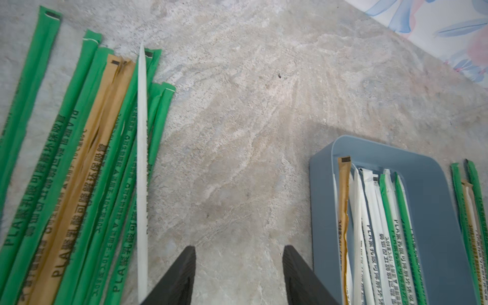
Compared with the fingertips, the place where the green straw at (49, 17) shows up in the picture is higher.
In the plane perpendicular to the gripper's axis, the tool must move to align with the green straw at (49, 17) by 17.3 centimetres to the left and 12.2 centimetres up.
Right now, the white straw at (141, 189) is 9.4 centimetres from the gripper tips.
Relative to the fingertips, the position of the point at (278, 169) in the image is higher.
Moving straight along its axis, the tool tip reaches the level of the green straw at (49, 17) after 12.9 centimetres.
